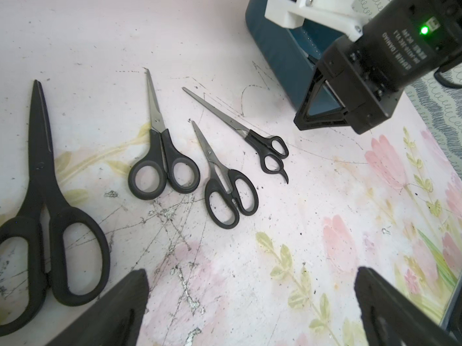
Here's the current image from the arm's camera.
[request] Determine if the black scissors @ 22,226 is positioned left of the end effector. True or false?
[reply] true
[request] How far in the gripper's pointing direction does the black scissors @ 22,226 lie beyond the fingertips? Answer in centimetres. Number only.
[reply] 5
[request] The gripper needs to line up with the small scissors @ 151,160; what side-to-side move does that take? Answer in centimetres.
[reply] 9 to the left
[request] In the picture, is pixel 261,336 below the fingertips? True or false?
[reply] true
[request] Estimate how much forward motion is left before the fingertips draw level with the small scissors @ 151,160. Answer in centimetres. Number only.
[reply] 12
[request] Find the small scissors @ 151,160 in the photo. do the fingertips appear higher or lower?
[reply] lower
